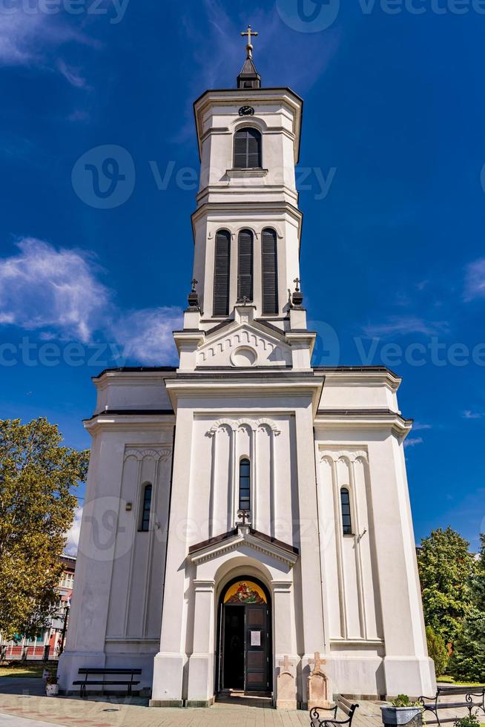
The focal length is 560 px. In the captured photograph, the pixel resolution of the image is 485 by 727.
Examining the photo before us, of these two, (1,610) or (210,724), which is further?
(1,610)

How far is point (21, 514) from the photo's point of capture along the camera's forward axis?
33.0 meters

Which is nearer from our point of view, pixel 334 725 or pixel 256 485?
pixel 334 725

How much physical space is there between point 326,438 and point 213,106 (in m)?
19.3

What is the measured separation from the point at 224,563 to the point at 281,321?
10685 mm

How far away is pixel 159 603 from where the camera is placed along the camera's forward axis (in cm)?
2077

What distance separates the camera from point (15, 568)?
96.3 ft

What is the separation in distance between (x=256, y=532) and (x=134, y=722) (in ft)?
21.7

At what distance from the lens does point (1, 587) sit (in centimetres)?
2880

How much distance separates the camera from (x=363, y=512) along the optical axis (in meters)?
21.5

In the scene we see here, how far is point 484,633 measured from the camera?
2431 cm

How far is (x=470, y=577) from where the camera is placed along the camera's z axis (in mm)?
27094

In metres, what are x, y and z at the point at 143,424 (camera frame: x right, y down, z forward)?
(-4.19, 2.59, 23.55)

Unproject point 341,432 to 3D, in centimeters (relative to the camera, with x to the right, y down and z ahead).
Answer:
(409, 287, 2298)

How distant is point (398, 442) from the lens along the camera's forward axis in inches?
925

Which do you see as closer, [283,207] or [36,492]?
[283,207]

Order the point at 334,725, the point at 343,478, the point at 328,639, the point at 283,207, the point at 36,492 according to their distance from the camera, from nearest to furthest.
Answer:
the point at 334,725 → the point at 328,639 → the point at 343,478 → the point at 283,207 → the point at 36,492

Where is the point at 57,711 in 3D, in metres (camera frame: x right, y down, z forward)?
(-5.12, 9.61, 15.38)

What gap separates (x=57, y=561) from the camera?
32781 millimetres

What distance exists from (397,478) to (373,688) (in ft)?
24.1

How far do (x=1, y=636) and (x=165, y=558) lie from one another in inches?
702

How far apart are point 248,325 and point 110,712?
45.7ft

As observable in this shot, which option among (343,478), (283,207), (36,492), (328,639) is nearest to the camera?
(328,639)
